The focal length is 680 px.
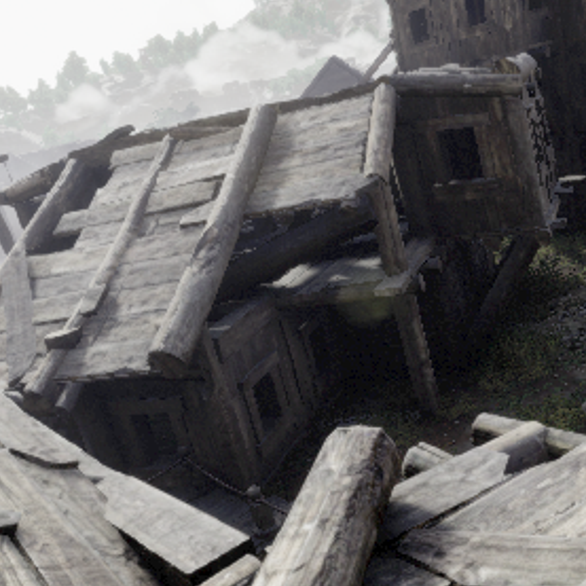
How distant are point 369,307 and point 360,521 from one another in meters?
11.3

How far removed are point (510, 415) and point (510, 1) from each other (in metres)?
13.7

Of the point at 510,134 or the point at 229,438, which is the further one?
the point at 510,134

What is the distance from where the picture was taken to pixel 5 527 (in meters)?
4.09

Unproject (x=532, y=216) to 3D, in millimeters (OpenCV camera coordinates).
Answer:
(4540, -1456, 12423)

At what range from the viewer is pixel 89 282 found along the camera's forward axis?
1240 cm

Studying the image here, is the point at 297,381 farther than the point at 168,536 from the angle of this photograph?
Yes

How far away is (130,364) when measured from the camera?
10270mm

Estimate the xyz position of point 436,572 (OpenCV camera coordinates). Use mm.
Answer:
(671, 1313, 3000)

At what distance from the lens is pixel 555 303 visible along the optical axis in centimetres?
1597

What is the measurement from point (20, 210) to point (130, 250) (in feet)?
19.1

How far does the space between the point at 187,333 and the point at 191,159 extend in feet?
16.5

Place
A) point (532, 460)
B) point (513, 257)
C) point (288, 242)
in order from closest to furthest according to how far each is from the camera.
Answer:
point (532, 460), point (288, 242), point (513, 257)

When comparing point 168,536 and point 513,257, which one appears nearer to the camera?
point 168,536

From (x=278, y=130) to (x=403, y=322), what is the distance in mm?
4420

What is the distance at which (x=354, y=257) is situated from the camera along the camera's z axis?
45.1ft

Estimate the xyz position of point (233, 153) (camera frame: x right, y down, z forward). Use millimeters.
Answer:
(-965, -2535, 13456)

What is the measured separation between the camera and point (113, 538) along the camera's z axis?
4.39 meters

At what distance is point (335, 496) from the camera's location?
3.18 meters

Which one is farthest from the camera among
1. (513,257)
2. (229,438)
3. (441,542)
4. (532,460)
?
(513,257)

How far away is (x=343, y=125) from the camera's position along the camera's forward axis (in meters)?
12.5

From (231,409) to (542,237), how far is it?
6.51 meters

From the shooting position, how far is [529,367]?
12381mm
